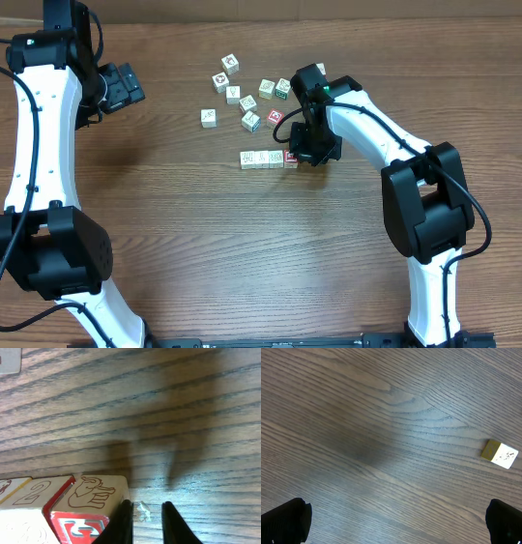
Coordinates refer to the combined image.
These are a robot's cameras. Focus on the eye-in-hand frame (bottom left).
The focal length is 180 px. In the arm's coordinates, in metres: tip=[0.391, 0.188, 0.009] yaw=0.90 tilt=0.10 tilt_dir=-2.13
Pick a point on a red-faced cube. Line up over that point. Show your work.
Red-faced cube: at (92, 494)
Going straight down, the gripper lands at: (155, 492)
Error right in the picture: about -0.031 m
Error up in the picture: about 0.010 m
Picture right, in the arm's axes = (cos(yaw), sin(yaw)) = (cos(0.90), sin(0.90)) = (0.622, 0.783)
Picture up, in the arm's axes = (-sin(yaw), cos(yaw)) = (-0.783, 0.622)
Move = error right * picture right + error up * picture up = -0.031 * (0.622, 0.783) + 0.010 * (-0.783, 0.622) = (-0.027, -0.018) m
Target = tip + move = (0.391, 0.188) + (-0.027, -0.018) = (0.364, 0.170) m
Length of the move = sqrt((-0.027)^2 + (-0.018)^2) = 0.032 m
Already lined up (within 0.02 m)? 0.032 >= 0.02, so no
